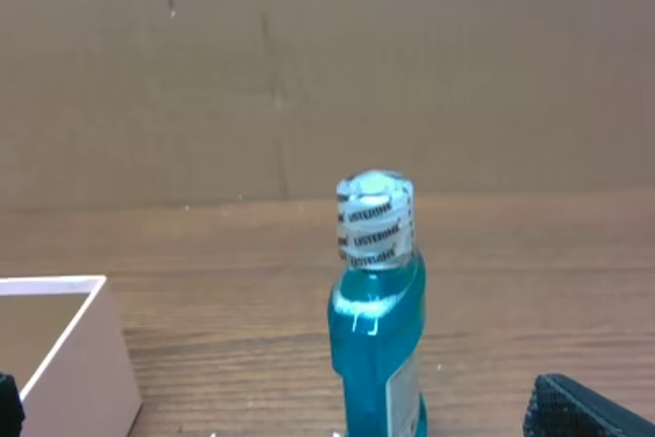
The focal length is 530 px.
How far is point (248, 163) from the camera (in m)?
0.631
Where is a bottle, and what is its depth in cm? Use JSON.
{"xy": [378, 289], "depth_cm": 21.2}
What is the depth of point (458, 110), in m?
0.564
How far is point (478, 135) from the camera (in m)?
0.572
